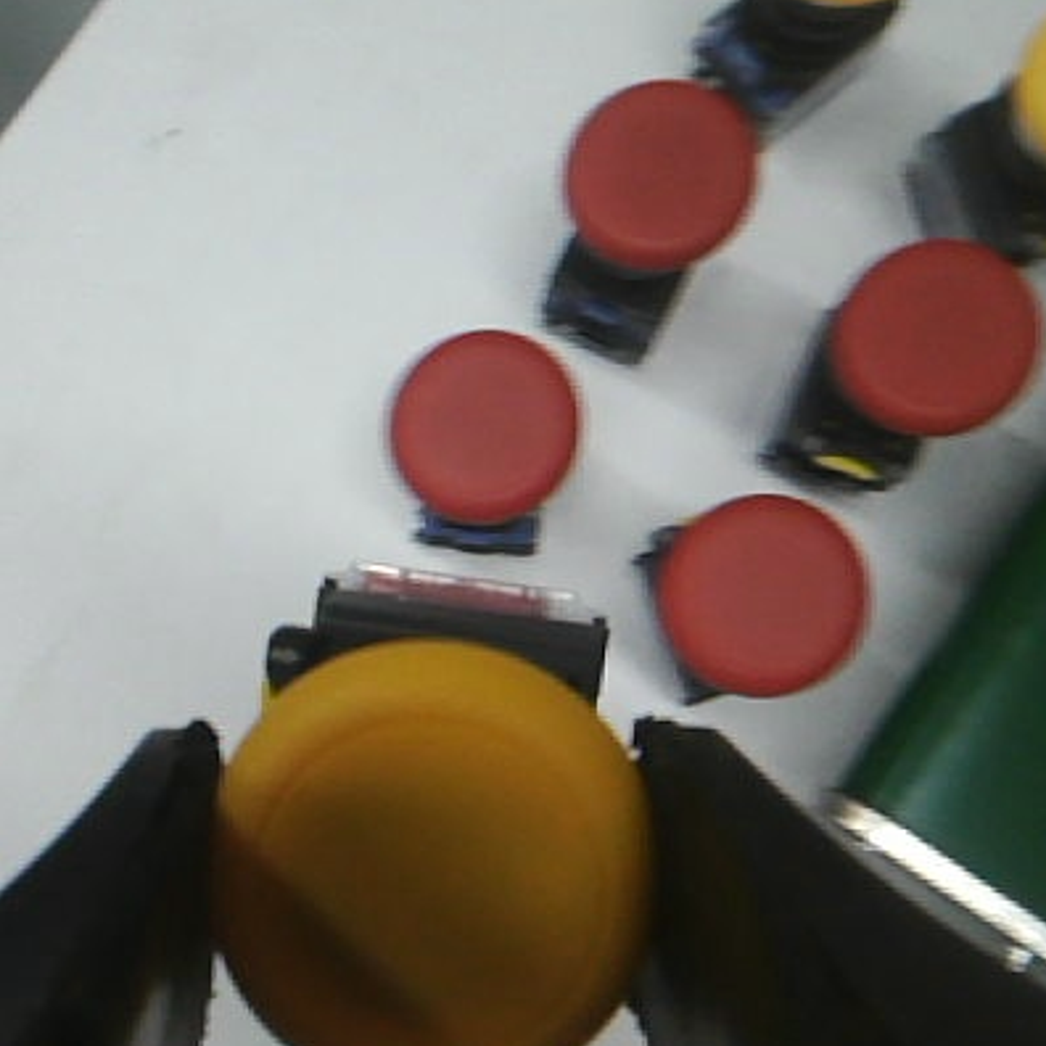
Would a student be correct in claiming the camera is closer to the yellow button near x=434, y=878 than to the red button near x=664, y=154?
1. no
2. yes
2.
From the camera, which is not to the left of the other, the yellow button near x=434, y=878 or the red button near x=664, y=154?
1. the yellow button
2. the red button
2.
First claim: the red button near x=664, y=154 is closer to the camera than the yellow button near x=434, y=878. Second claim: the yellow button near x=434, y=878 is closer to the camera than the red button near x=664, y=154. Which should be rejected, the second claim or the first claim?
1. the first claim
2. the second claim
1.
If the red button near x=664, y=154 stays put and the yellow button near x=434, y=878 is nudged so they touch, which way is the yellow button near x=434, y=878 nudged, right or left, as the camera sees it?
1. left
2. right
2.
